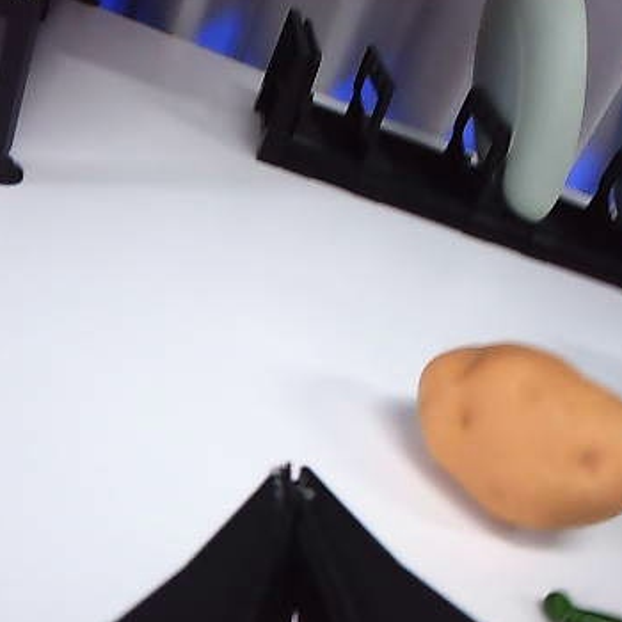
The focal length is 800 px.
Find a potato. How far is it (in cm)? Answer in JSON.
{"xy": [541, 445], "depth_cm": 29.2}
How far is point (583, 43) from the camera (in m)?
0.502
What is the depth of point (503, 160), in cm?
57.3
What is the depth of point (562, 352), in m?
0.495
